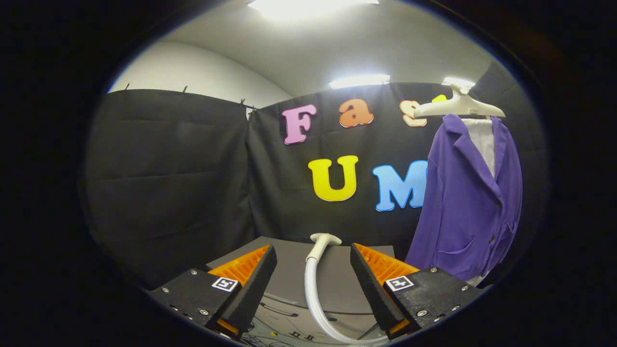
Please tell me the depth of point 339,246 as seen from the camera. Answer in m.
Its depth is about 0.460 m.

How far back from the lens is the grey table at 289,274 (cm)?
Depth: 33.5 cm.

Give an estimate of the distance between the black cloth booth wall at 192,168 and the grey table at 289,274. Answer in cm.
Estimated: 80.8 cm.

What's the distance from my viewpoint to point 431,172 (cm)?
It's 31.1 cm away.

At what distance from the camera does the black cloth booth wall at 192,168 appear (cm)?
Maybe 70.9 cm.

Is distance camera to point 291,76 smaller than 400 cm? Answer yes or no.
Yes.

